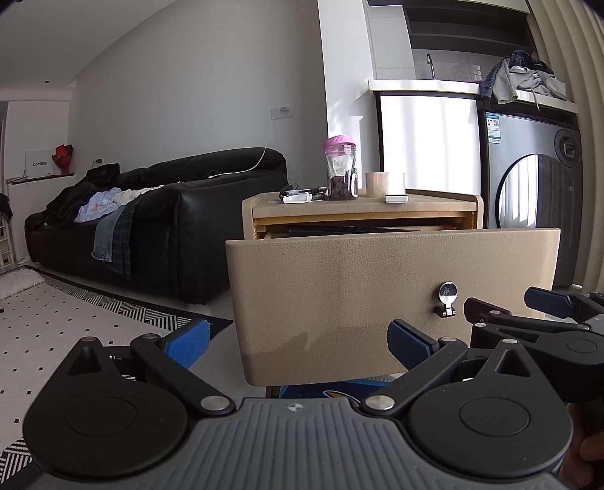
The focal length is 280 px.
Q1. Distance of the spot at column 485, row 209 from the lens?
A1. 1.03 meters

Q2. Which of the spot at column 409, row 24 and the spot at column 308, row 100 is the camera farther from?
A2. the spot at column 308, row 100

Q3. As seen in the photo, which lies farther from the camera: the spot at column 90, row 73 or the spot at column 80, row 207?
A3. the spot at column 90, row 73

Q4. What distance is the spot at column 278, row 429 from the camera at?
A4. 0.05 meters

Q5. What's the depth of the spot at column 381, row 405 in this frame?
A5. 0.06 meters

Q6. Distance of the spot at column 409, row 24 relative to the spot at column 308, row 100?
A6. 0.89 meters

